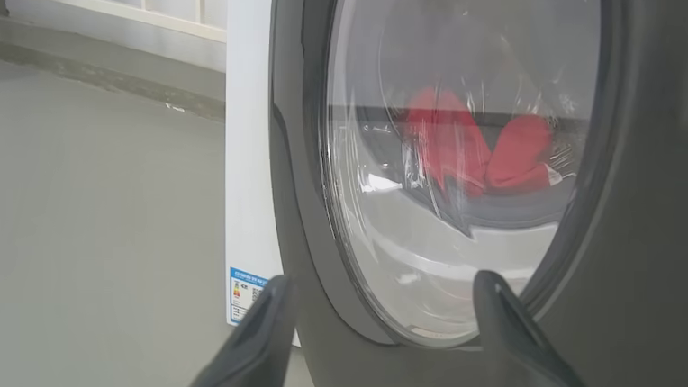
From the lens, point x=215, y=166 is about 1.3 m away.
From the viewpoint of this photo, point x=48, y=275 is 0.8 m away.
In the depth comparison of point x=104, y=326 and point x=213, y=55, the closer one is point x=104, y=326.
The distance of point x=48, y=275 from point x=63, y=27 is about 1.2 m.
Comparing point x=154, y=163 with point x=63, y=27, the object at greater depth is point x=63, y=27.
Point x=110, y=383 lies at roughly 0.6 m from the camera.
